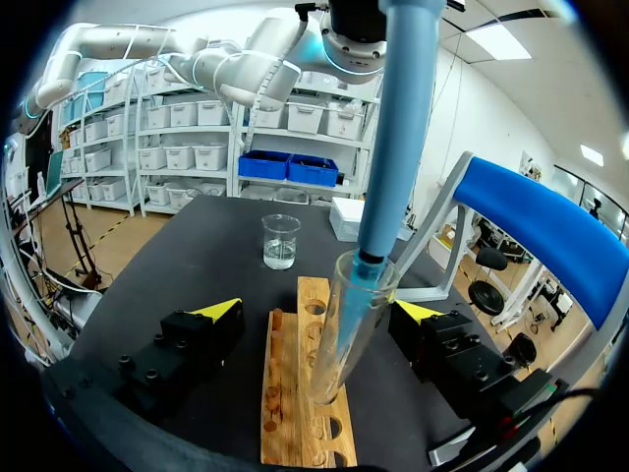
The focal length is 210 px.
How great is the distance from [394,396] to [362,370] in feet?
0.189

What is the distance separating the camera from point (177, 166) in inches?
62.32

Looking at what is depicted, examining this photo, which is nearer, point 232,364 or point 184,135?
point 232,364

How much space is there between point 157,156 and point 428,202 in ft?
10.792

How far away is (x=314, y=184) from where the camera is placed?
1.704 m

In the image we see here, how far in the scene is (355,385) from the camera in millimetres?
192

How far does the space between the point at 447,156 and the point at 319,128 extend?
5.971 ft

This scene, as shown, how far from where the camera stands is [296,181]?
1.679m

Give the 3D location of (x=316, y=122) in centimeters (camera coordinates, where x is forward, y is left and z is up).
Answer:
(145.9, 1.5, 83.6)

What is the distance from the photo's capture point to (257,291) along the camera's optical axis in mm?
310

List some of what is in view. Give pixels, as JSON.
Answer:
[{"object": "beaker", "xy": [279, 241]}, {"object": "clear test tube", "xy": [345, 330]}, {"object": "rack", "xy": [283, 403]}]

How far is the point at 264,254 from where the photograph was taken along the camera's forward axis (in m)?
0.365

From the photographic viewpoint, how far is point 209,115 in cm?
142.4

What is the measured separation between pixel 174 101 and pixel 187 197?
123.4 centimetres

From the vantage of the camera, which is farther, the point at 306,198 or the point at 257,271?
the point at 306,198

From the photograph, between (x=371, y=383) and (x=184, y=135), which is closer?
(x=371, y=383)

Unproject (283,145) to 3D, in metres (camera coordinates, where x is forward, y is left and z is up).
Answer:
(2.080, 0.379, 0.914)

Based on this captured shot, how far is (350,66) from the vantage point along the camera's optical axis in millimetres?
209
